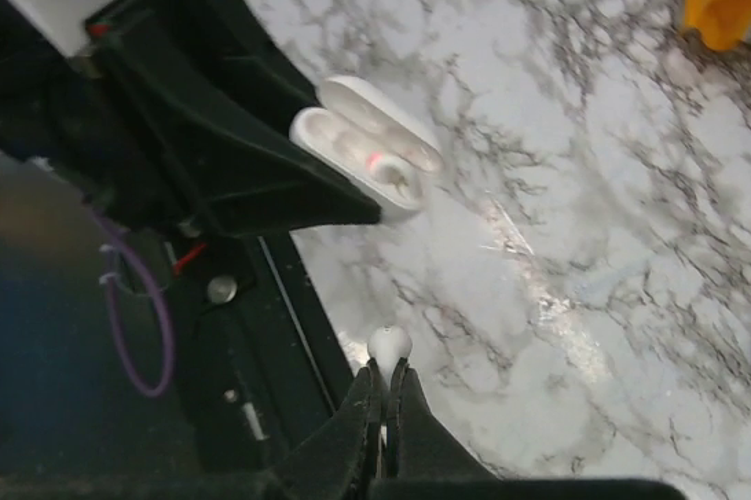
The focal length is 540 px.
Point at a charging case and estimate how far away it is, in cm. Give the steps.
Position in the image: (380, 147)
Edges: (319, 99), (423, 188)
Span in pixels = √((423 − 319)² + (188 − 99)²) = 137 px
True span ≈ 5.9 cm
Depth = focal length × true span ÷ span in pixels = 540 × 5.9 ÷ 137 = 23.3 cm
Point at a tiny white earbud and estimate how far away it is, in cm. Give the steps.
Position in the image: (389, 344)
Edges: (368, 341), (399, 361)
Span in pixels = √((399 − 368)² + (361 − 341)²) = 37 px
True span ≈ 1.0 cm
Depth = focal length × true span ÷ span in pixels = 540 × 1.0 ÷ 37 = 14.6 cm
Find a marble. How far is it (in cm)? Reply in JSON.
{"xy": [637, 209], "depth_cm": 42.8}
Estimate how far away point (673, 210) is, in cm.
42.1
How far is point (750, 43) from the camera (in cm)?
41.2
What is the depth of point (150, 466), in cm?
48.1
